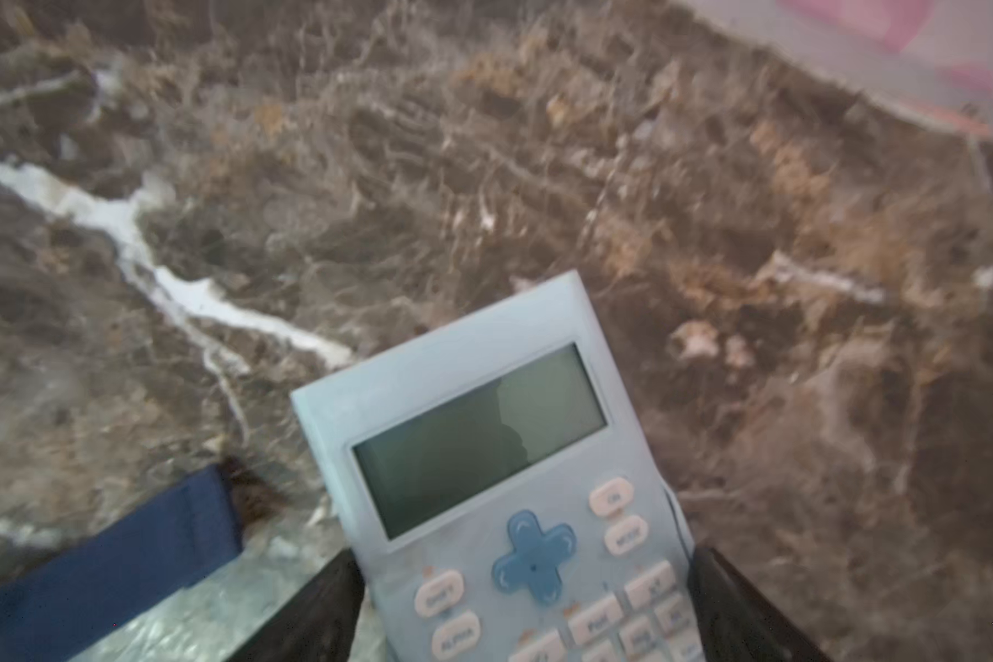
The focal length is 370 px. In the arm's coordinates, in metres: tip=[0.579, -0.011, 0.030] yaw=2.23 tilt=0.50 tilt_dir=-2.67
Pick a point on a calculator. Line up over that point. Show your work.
Calculator: at (479, 435)
Where the gripper would land: (526, 543)
Gap right in the image ~ -0.011 m
Gap up in the image ~ 0.026 m
Image right, in the arm's axes = (cos(yaw), sin(yaw)) = (cos(2.23), sin(2.23)) = (-0.612, 0.790)
Image up, in the arm's axes = (-sin(yaw), cos(yaw)) = (-0.790, -0.612)
Move = gap right * image right + gap up * image up = -0.011 * (-0.612, 0.790) + 0.026 * (-0.790, -0.612) = (-0.014, -0.025) m
New position = tip + move = (0.579, -0.011) + (-0.014, -0.025) = (0.565, -0.036) m
Length of the move = sqrt((-0.014)**2 + (-0.025)**2) = 0.029 m
Lined up to begin with (within 0.02 m)? 0.029 >= 0.02, so no
